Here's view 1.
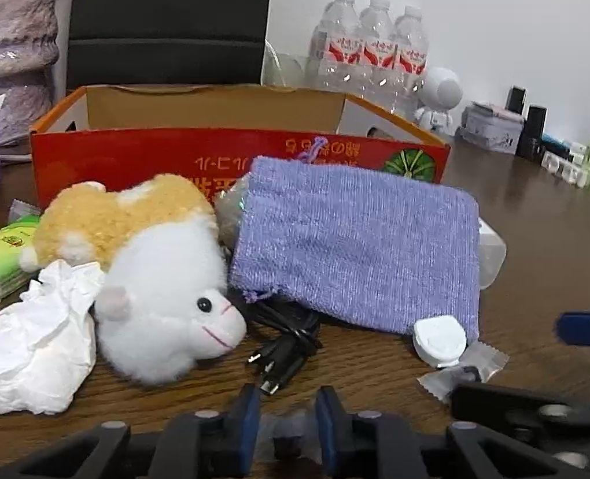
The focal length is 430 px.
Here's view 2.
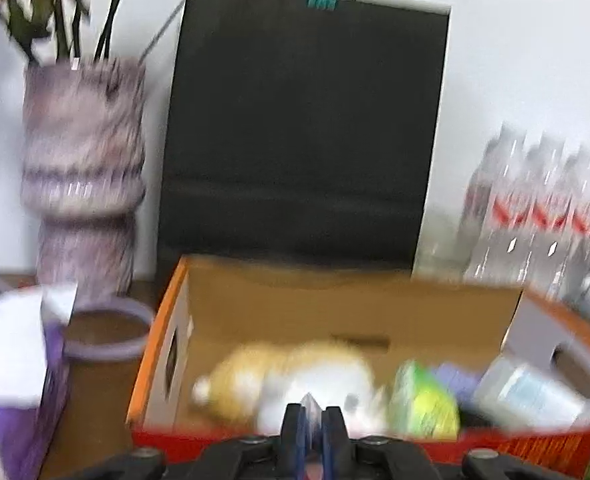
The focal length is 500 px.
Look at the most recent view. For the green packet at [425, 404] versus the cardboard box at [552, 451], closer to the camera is the cardboard box.
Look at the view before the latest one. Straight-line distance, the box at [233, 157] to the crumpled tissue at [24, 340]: 19 cm.
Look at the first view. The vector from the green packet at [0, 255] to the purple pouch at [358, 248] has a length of 20 cm.
